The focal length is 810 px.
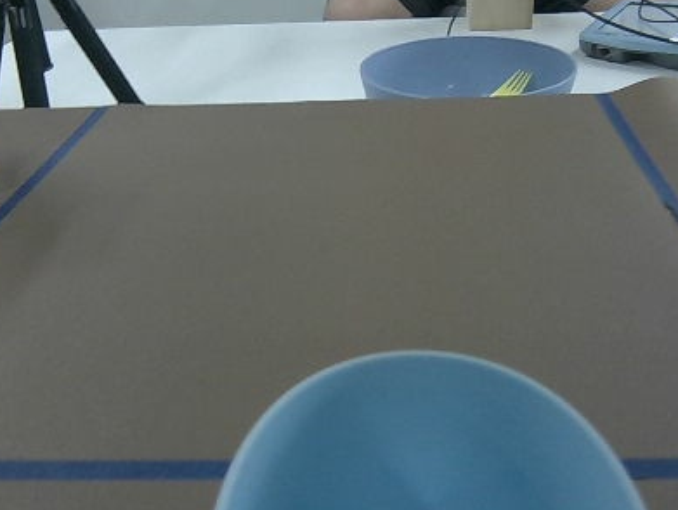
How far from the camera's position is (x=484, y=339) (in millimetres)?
361

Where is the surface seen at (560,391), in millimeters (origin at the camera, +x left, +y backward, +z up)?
(-90, -327, -55)

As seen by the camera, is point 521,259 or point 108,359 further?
point 521,259

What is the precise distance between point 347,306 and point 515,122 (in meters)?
0.259

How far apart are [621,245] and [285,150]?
0.244m

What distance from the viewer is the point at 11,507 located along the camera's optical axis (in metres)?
0.293

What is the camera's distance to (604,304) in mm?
377

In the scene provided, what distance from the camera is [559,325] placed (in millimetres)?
366

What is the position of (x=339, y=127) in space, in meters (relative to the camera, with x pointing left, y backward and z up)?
(0.000, -0.594, 0.094)

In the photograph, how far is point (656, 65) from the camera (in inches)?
38.80

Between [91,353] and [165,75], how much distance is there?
0.758 meters

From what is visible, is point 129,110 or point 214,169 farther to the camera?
point 129,110

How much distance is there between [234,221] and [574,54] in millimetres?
729

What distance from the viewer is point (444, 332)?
1.203 ft

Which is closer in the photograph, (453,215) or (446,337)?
(446,337)

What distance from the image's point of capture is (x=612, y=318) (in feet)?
1.205

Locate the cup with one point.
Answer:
[443,500]

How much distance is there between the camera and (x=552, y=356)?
347mm
